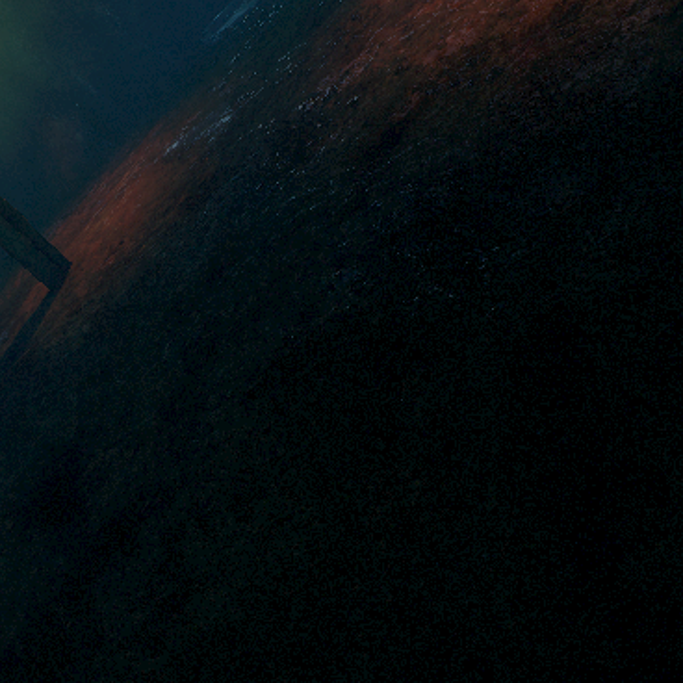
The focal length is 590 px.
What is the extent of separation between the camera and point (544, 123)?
420 cm

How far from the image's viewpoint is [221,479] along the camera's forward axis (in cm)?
344

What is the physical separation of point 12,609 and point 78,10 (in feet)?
47.0

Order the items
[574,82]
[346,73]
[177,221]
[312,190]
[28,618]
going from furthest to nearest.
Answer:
[177,221]
[346,73]
[312,190]
[574,82]
[28,618]

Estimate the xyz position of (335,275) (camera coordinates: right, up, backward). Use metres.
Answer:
(-0.07, 0.43, -4.15)

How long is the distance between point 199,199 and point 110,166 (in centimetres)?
570

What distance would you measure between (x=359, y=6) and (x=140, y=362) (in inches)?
211

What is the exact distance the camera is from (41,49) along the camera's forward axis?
13.8 meters

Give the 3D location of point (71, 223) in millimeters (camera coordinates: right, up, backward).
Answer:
(-4981, 2153, -10428)

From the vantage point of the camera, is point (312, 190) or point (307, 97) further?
point (307, 97)

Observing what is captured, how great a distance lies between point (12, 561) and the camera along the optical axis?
162 inches

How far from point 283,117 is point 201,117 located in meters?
3.07

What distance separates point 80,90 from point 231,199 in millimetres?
9571

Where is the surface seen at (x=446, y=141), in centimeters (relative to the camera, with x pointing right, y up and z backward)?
(72, 143, -466)

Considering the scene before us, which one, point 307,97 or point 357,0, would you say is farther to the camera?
point 357,0

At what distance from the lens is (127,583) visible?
3.25 metres

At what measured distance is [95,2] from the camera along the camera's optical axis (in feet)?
45.2

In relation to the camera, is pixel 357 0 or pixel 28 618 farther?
pixel 357 0

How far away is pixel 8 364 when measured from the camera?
7.47 m

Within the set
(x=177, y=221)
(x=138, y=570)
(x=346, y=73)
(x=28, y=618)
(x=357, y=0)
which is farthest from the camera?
(x=357, y=0)

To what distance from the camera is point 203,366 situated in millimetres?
4473

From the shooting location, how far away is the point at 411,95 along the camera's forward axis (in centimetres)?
559

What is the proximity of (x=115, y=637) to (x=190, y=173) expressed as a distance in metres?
6.24
